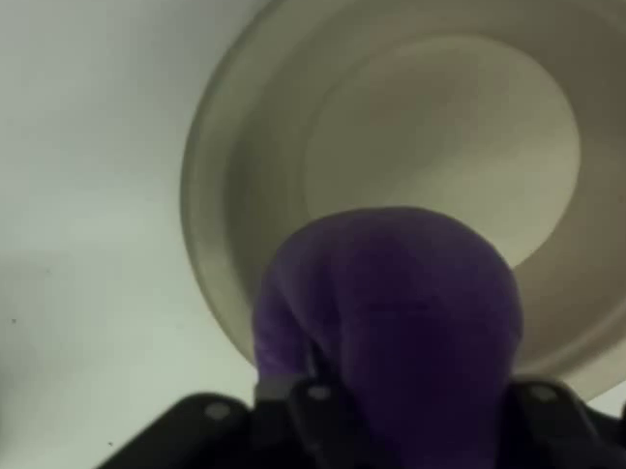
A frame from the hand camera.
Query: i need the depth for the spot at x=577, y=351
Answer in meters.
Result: The camera is 0.23 meters from the spot at x=577, y=351.
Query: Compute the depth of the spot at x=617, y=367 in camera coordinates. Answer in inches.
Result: It's about 9 inches away.
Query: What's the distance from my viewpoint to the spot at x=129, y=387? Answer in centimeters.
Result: The spot at x=129, y=387 sits about 28 centimeters away.
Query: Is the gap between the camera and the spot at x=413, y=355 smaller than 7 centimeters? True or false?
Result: False
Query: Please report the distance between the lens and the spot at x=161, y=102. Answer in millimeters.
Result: 228 millimeters, roughly.
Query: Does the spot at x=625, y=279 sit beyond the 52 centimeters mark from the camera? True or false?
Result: False
